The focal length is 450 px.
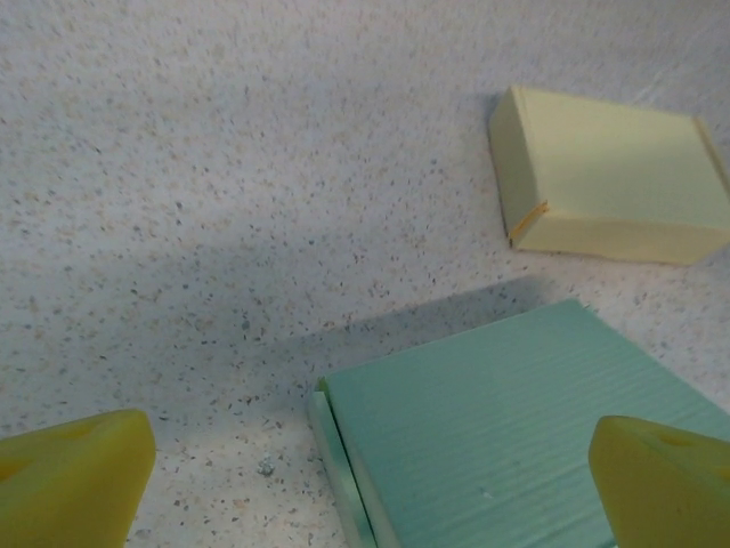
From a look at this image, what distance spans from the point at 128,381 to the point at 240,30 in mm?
265

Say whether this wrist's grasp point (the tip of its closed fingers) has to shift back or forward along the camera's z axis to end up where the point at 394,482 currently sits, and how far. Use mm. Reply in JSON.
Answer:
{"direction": "forward", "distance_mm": 59}

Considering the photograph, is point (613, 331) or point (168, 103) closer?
point (613, 331)

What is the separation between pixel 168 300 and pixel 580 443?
20.2cm

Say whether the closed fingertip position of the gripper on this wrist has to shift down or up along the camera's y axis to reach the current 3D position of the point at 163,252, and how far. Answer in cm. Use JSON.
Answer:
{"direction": "up", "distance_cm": 4.6}

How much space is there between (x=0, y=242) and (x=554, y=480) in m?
0.281

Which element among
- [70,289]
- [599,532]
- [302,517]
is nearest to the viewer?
[599,532]

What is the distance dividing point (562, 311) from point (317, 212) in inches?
5.91

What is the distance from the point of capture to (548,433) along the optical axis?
167 mm

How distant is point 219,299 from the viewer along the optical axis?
23.9cm

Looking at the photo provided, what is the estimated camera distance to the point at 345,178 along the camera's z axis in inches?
11.43

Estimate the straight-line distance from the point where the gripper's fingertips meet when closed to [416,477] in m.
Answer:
0.073

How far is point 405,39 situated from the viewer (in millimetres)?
365

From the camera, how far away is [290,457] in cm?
21.2

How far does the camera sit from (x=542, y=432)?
167mm

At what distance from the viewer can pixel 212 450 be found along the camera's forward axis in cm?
20.6

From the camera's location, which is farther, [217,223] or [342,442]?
[217,223]

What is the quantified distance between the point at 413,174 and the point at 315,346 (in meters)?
0.139

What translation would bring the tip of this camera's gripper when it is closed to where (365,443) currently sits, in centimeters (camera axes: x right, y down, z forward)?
(-0.1, 2.9, 7.2)

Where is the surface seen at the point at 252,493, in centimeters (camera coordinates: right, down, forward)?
(-5.1, 10.1, 20.2)

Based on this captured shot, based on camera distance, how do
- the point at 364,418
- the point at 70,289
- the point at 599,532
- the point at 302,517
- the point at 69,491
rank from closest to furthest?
the point at 69,491
the point at 599,532
the point at 364,418
the point at 302,517
the point at 70,289

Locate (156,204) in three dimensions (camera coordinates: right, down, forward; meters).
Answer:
(-0.120, -0.040, 0.256)

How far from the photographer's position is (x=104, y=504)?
78mm

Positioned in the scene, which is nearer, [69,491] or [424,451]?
[69,491]

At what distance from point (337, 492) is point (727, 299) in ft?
0.991

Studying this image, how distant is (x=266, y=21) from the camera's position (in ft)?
1.122

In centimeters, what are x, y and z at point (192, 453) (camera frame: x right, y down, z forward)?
(-8.0, 8.4, 20.4)
